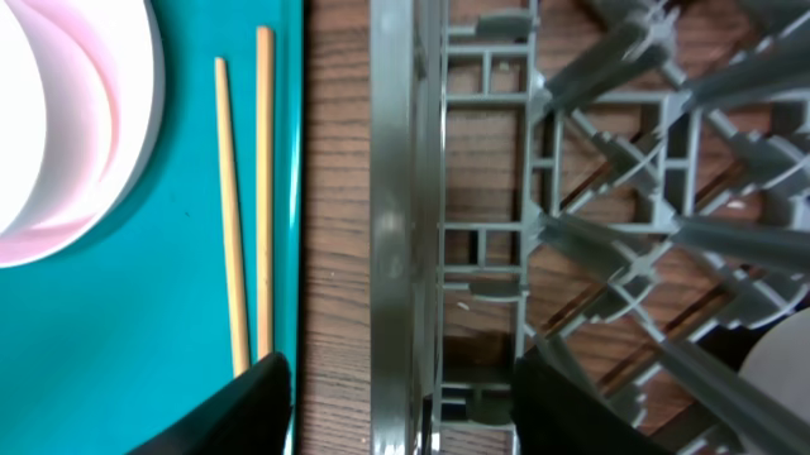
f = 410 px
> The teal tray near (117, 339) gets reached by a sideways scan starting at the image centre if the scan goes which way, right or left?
left
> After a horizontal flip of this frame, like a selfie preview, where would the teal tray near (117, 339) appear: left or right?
right
